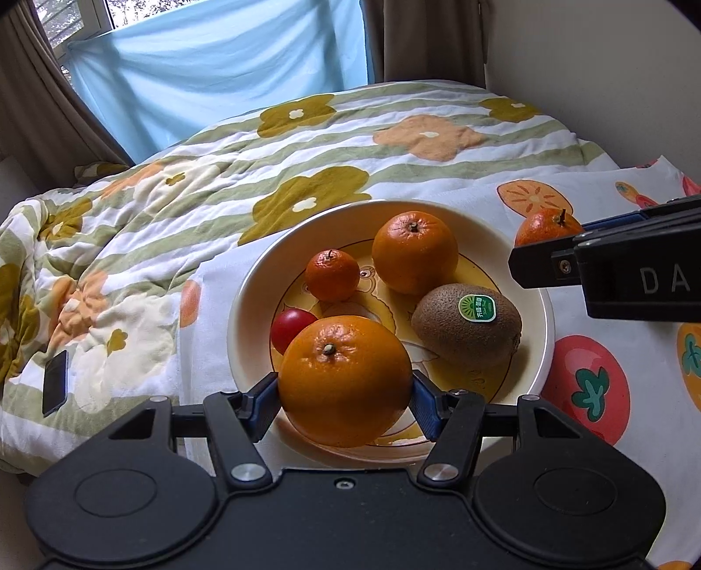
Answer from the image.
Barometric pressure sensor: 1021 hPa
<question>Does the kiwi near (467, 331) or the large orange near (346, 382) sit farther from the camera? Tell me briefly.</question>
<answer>The kiwi is the farther one.</answer>
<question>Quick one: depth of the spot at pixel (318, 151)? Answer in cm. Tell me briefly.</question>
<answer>75.5 centimeters, roughly.</answer>
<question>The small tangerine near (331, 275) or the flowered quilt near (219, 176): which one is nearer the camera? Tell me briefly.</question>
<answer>the small tangerine</answer>
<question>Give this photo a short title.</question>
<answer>Gripper holding fruit over a bowl</answer>
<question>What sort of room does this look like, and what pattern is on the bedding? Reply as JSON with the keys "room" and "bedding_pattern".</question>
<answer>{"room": "bedroom", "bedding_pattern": "flowers and stripes"}</answer>
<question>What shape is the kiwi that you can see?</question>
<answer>The kiwi is oval.</answer>
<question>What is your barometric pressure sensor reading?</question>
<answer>My barometric pressure sensor reads 1021 hPa.</answer>
